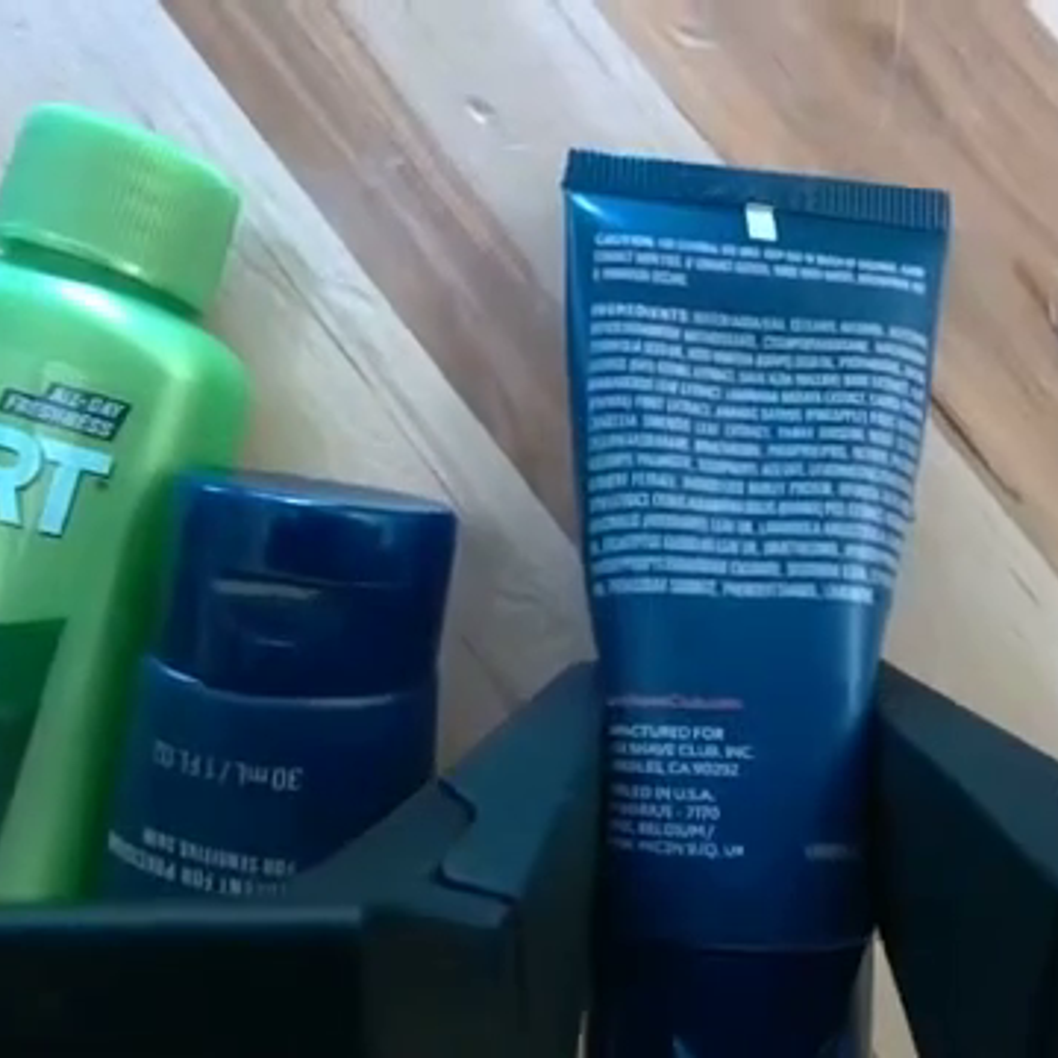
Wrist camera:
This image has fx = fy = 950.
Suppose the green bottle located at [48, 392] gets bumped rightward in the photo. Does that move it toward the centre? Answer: yes
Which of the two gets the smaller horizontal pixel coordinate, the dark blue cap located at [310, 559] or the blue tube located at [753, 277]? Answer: the dark blue cap
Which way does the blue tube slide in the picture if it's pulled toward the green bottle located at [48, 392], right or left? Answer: left
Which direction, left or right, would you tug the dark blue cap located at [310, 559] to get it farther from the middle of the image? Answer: left
